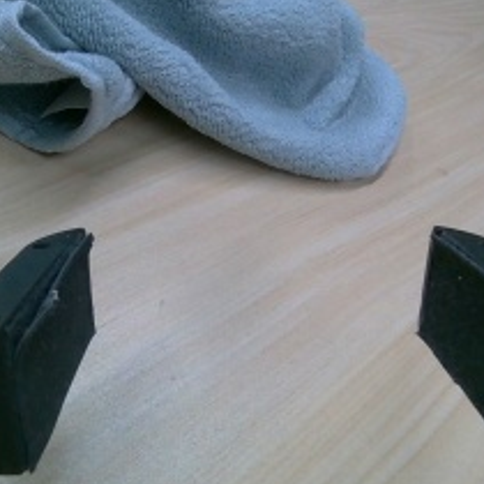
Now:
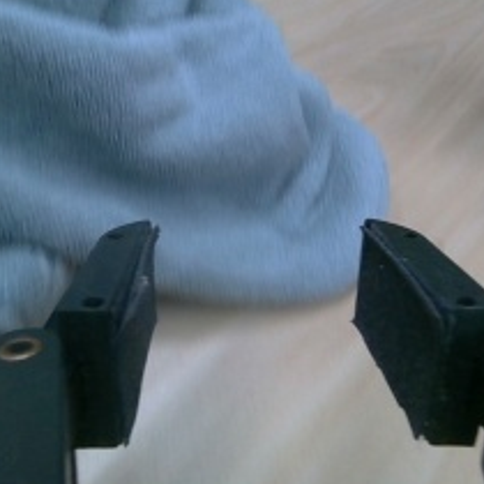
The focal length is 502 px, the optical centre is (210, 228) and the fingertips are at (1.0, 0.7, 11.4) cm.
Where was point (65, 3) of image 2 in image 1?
out of view
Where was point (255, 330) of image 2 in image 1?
[276, 187]
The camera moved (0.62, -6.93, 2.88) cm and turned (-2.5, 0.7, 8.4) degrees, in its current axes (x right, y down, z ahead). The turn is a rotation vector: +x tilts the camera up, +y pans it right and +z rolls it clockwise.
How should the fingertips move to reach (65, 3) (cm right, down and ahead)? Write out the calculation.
In image 1: out of view, so can't triangulate
Depth by eye ≈ 14.8 cm
Right of the camera = (x - centre x) × depth / focal length = (65 - 210) × 14.8 / 502 = -4.3 cm
Down from the camera = (y - centre y) × depth / focal length = (3 - 228) × 14.8 / 502 = -6.6 cm
From the fingertips = (right, down, depth) - fingertips = (-4.3, -6.6, 14.8) - (1.0, 0.7, 11.4) = (-5.3, -7.3, 3.4) cm
Between the fingers? no
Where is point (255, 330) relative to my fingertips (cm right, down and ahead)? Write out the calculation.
In image 1: (276, 187)
Lens distortion: small
Without the rotation = (276, 187) rotated by (2.5, -0.7, -8.4) degrees = (262, 156)
Parallax in y = 156 - 330 = -174 px
Pixels from centre = 156 - 228 = -72 px
Depth = (focal length × move down - pixels from centre × move ahead) / parallax = (502 × (-6.93) - (-72) × 2.88) / (-174) = (-3478.86 - (-207.36)) / (-174) = -3271.5 / (-174) = 18.8 cm
Right of the camera = (x - centre x) × depth / focal length = (255 - 210) × 18.8 / 502 = 1.7 cm
Down from the camera = (y - centre y) × depth / focal length = (330 - 228) × 18.8 / 502 = 3.8 cm
From the fingertips = (right, down, depth) - fingertips = (1.7, 3.8, 18.8) - (1.0, 0.7, 11.4) = (0.7, 3.1, 7.4) cm
Between the fingers? no
